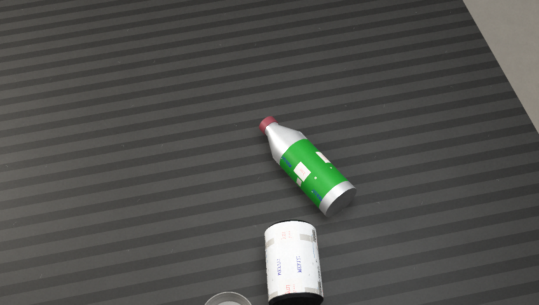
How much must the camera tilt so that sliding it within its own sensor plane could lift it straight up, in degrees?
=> 57
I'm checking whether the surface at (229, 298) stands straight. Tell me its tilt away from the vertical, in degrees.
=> 30
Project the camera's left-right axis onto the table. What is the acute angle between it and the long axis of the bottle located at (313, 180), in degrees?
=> 53
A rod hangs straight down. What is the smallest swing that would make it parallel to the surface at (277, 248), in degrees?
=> 57
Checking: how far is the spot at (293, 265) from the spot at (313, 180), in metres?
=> 0.144
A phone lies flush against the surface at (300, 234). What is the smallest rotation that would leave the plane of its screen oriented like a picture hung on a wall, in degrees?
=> 68
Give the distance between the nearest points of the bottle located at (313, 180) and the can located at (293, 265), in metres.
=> 0.033
